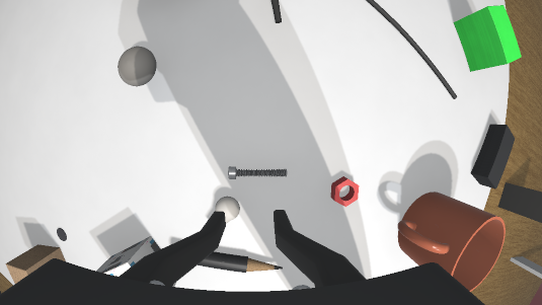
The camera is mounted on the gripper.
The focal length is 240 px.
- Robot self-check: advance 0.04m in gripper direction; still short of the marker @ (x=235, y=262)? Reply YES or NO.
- YES
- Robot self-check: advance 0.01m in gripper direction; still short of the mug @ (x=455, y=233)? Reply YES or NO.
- YES
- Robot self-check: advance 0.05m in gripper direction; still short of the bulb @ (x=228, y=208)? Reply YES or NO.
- YES
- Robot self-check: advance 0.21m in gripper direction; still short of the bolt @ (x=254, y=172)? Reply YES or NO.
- NO
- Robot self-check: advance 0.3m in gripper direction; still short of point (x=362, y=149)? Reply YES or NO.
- NO
